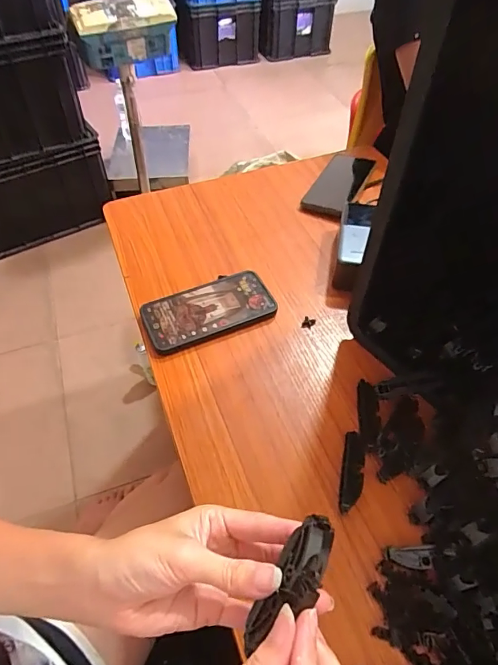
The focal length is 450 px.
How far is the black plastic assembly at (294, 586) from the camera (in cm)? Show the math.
Edges: (322, 515), (247, 658)
Real size ≈ 8.3 cm
Size in the image = √((322 - 247)² + (658 - 515)²) = 161 px
Depth = focal length × real size / size in the image = 450 × 8.3 / 161 = 23.2 cm
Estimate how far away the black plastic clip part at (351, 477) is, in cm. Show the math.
Edges: (354, 431), (347, 513)
Real size ≈ 7.9 cm
Size in the image = √((354 - 347)² + (513 - 431)²) = 82 px
Depth = focal length × real size / size in the image = 450 × 7.9 / 82 = 43.4 cm
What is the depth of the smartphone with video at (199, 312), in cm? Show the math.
Edges: (146, 334), (268, 290)
Real size ≈ 16.4 cm
Size in the image = √((268 - 146)² + (334 - 290)²) = 130 px
Depth = focal length × real size / size in the image = 450 × 16.4 / 130 = 56.8 cm
